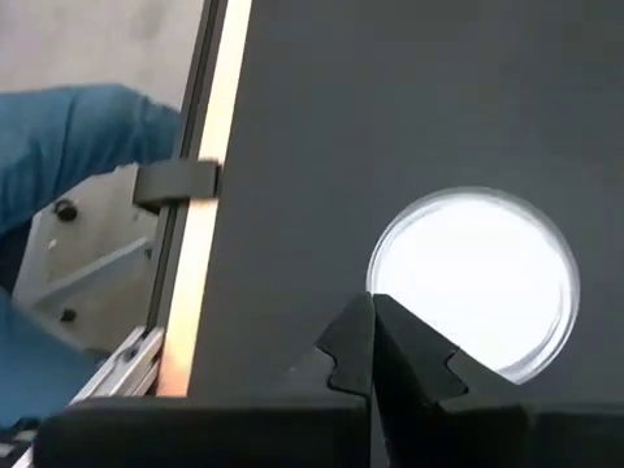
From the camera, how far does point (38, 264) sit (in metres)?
1.267

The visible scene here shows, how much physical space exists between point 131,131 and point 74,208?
0.797 m

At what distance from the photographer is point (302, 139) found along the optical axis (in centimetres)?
25.8

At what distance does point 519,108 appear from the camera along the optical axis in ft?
0.745

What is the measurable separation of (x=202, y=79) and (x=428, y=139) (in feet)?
0.525

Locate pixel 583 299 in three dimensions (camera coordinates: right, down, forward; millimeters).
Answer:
(129, 31, 192)

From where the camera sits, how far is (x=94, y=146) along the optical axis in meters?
0.652

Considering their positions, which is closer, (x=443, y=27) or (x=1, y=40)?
(x=443, y=27)

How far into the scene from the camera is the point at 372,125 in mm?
248

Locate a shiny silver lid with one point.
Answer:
(475, 278)

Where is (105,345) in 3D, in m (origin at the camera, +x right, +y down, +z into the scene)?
(-0.549, 0.297, 1.148)

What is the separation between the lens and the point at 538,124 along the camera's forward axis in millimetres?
222

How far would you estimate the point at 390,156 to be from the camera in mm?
239

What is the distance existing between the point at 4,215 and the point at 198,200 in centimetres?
54.5

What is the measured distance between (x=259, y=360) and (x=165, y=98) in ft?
4.385

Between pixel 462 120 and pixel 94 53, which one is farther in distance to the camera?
pixel 94 53

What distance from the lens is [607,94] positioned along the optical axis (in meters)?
0.217

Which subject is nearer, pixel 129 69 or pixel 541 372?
pixel 541 372
